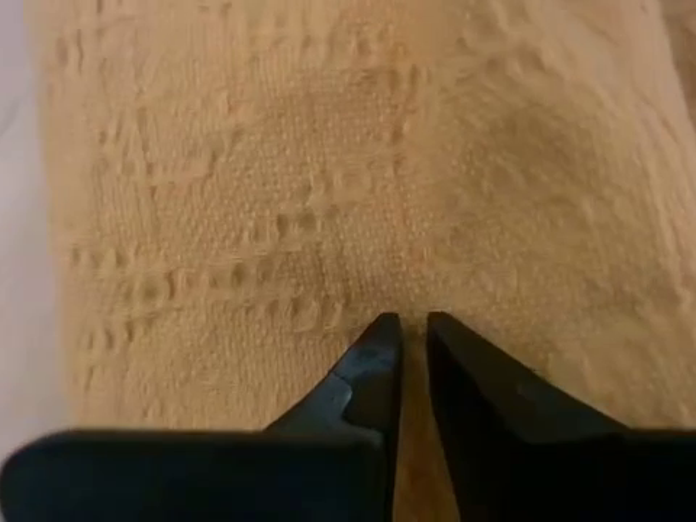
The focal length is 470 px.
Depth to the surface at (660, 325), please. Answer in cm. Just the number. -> 9.8
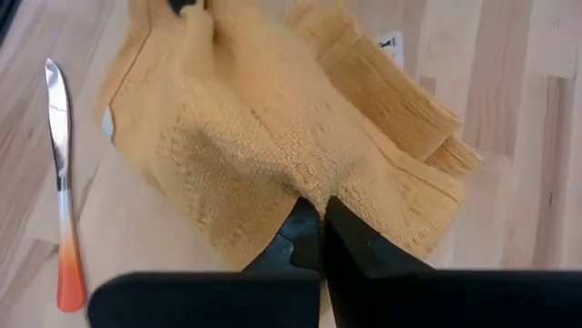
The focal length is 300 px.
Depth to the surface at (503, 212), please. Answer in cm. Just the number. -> 24.3
